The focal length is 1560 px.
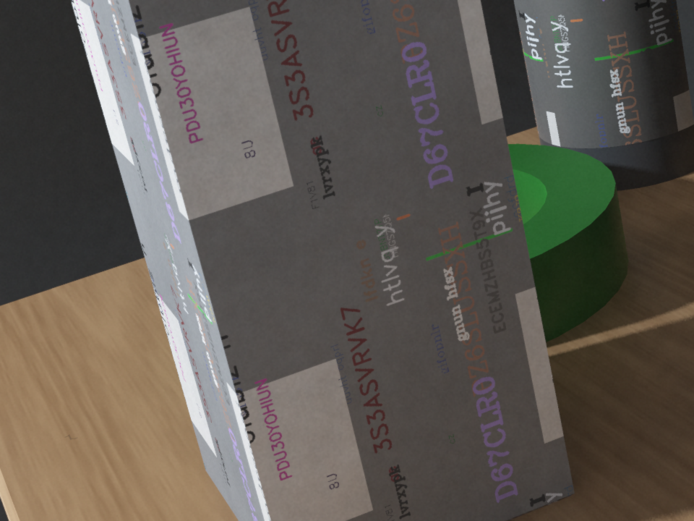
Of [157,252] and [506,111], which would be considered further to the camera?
[506,111]

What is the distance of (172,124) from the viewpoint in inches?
11.09

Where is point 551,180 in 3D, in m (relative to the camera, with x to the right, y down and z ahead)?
(0.059, -0.023, 0.450)

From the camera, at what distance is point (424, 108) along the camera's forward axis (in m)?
0.298

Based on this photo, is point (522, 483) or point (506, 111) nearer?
point (522, 483)

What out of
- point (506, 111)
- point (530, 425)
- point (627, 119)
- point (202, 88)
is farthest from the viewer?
point (506, 111)

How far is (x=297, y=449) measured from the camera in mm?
308

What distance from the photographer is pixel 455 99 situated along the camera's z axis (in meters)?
0.299

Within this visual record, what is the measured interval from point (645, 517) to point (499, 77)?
33.4 centimetres

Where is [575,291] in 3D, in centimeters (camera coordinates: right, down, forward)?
(6.0, 0.8, 41.0)

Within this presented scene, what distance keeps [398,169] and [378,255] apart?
0.017 metres

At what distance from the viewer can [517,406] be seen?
0.323m

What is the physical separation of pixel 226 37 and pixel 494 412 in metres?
0.097

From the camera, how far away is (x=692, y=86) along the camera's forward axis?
0.450 m

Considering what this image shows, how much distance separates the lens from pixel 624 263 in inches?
17.09

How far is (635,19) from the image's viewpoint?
477 millimetres

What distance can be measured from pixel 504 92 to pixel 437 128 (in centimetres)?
33.9

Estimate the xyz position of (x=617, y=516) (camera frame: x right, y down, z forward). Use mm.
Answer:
(56, 53, 324)

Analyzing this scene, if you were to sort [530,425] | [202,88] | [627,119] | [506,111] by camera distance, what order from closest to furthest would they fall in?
[202,88], [530,425], [627,119], [506,111]

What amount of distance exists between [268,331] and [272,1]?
63 mm

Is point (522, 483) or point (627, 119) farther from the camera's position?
point (627, 119)

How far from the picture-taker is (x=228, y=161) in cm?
28.7

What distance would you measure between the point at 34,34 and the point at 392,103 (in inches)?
11.67
